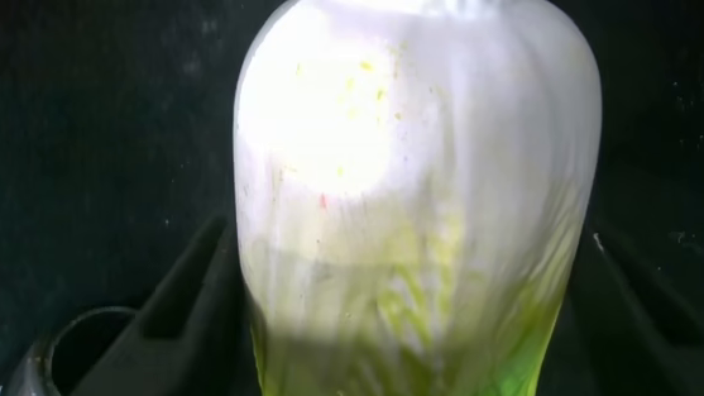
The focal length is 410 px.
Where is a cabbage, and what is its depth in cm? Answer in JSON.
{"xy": [415, 190], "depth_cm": 7.4}
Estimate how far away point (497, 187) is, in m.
0.076
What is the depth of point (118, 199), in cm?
13.8
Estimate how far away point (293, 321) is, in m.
0.084
